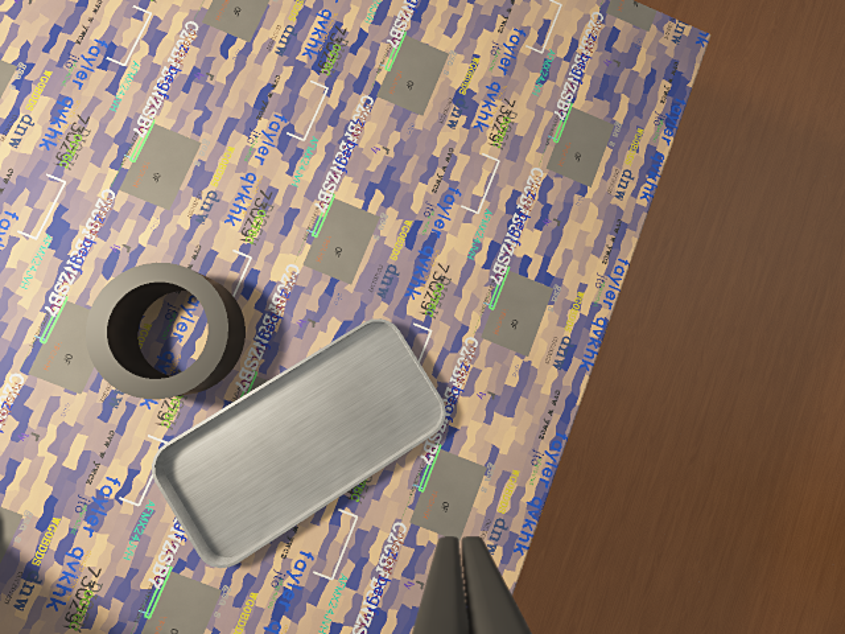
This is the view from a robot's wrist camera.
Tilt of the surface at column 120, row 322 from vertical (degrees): 0
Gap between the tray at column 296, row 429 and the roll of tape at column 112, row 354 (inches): 0.9
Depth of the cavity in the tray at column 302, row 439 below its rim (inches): 0.6
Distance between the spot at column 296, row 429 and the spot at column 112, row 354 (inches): 6.1
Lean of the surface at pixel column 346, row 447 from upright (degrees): 90
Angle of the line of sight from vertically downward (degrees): 7
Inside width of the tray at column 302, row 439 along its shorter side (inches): 4.3
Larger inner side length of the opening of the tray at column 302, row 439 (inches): 9.1
